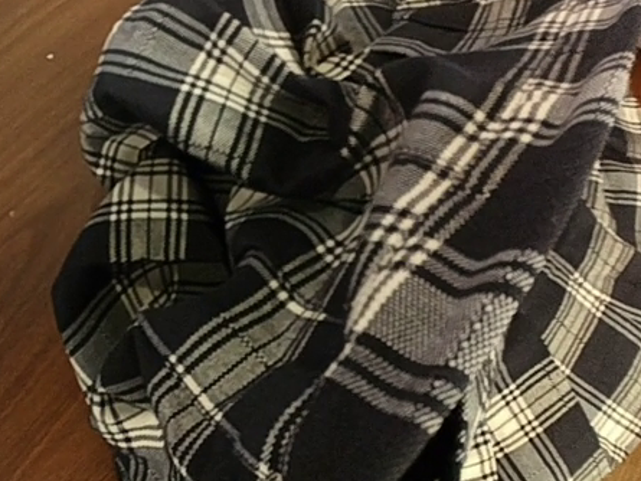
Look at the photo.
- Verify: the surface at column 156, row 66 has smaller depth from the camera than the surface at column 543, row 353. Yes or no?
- yes
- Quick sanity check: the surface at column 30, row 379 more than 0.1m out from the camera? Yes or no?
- yes
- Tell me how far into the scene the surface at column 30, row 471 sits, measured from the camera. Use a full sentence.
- Measured from the camera, the surface at column 30, row 471 is 0.22m away.
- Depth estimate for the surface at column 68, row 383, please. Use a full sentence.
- The surface at column 68, row 383 appears at a camera distance of 0.24m.
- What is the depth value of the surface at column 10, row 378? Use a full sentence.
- Seen from the camera, the surface at column 10, row 378 lies at a depth of 0.23m.
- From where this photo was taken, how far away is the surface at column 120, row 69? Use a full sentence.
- The distance between the camera and the surface at column 120, row 69 comes out to 0.21m.
